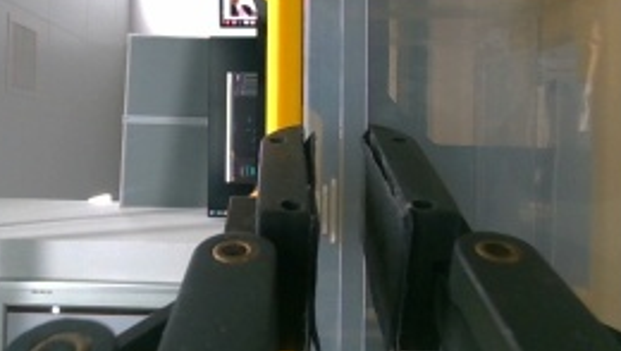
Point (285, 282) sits 0.08 m from the camera.
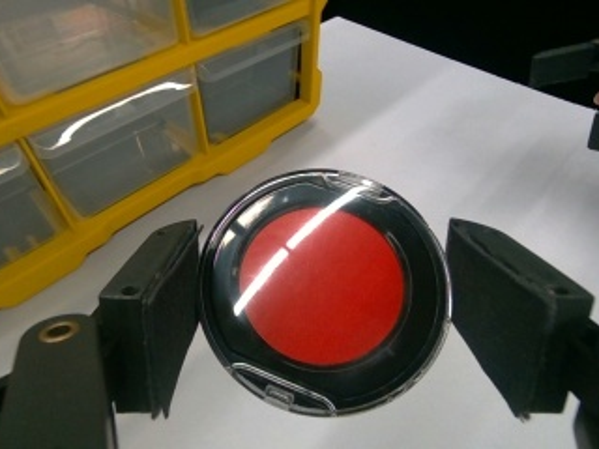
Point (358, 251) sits 0.09 m from the camera.
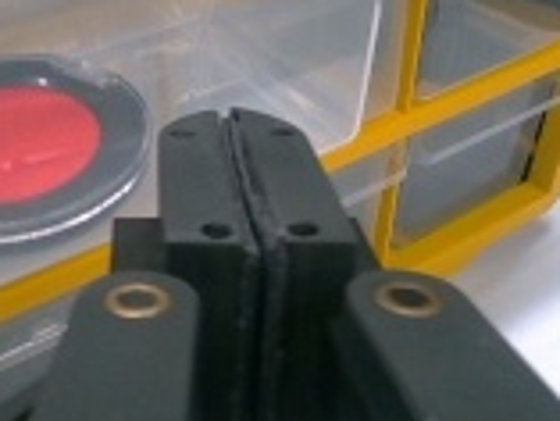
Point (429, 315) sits 0.08 m from the camera.
